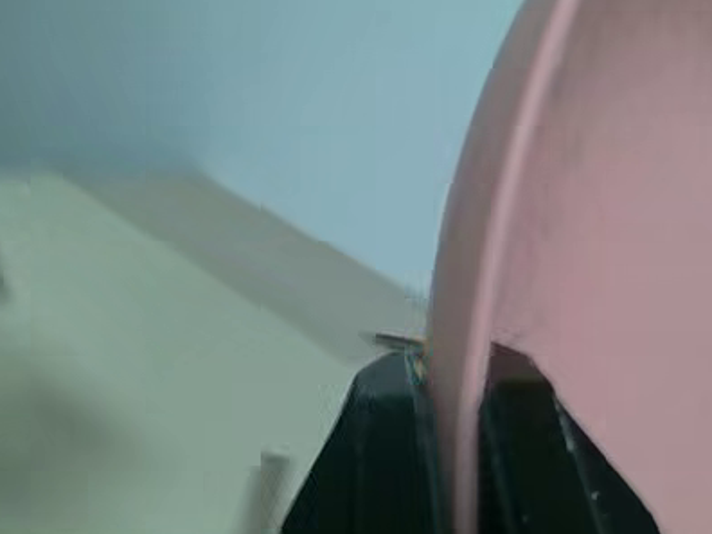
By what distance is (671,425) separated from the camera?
0.149 m

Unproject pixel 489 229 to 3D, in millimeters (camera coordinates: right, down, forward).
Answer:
(13, -4, 71)

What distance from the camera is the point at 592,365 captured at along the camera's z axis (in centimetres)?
12.4

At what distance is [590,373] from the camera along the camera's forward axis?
0.124 meters

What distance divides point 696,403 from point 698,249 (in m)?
0.036

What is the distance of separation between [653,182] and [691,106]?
0.019 m

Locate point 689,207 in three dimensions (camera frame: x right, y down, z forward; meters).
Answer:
(0.068, -0.012, 0.145)

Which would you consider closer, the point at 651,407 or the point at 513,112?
the point at 513,112

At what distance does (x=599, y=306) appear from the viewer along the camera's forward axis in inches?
4.88

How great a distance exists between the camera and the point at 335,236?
0.781 meters

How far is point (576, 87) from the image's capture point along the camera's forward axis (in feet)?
0.373

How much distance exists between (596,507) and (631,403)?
0.080m

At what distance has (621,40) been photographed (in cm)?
11.9

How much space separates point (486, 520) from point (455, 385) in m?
0.014

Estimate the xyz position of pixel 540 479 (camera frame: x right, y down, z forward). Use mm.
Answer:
(17, 20, 64)

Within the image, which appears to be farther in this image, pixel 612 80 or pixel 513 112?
pixel 612 80

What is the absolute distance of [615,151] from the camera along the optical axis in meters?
0.125

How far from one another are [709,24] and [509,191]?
9.2 cm

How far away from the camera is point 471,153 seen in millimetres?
80
